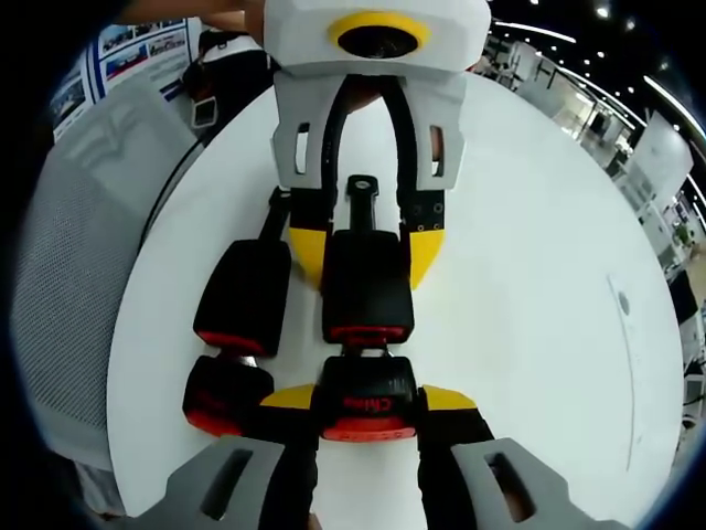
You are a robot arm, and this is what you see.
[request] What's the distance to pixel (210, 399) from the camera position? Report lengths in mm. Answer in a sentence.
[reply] From the viewpoint of this photo, pixel (210, 399) is 92 millimetres away.
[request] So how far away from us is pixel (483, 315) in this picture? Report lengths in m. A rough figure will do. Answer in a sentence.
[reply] The distance between the lens and pixel (483, 315) is 0.16 metres.
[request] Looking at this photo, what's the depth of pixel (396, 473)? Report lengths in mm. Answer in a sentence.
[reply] Along the camera's viewing axis, pixel (396, 473) is 102 millimetres out.
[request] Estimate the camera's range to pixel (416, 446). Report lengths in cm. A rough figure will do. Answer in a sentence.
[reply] In this image, the depth of pixel (416, 446) is roughly 11 centimetres.
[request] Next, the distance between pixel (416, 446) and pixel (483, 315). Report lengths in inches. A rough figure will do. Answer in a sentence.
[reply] Pixel (483, 315) lies at a distance from pixel (416, 446) of about 4 inches.
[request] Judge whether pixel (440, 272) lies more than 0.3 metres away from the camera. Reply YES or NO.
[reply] NO
